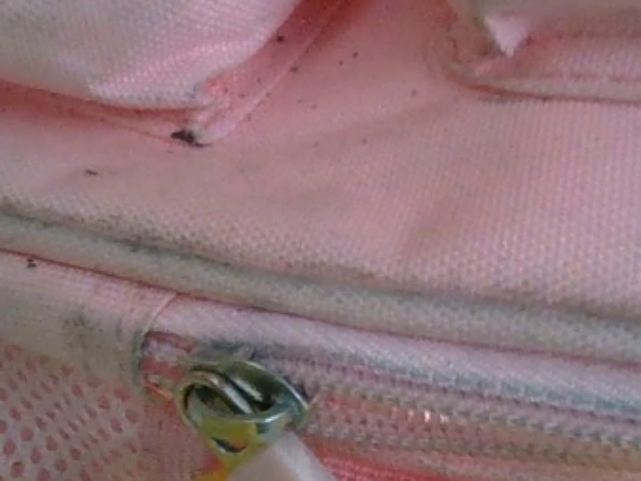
1. How much more depth does the spot at (103, 470) have than the spot at (577, 243)?
about 3 centimetres
2. The spot at (632, 444) and the spot at (139, 249): which one is nearer to the camera?
the spot at (632, 444)
3. How far does the spot at (577, 243) sit from the metal slider seen at (234, 400)?
about 4 centimetres
4. Is the metal slider seen at (234, 400) less than 19 centimetres from the camera? Return a boolean.
true
5. Please tell me the depth of the spot at (592, 436) as seen from the camera.
about 7 centimetres
6. What distance is the spot at (194, 262) from the camera at?
about 9 centimetres
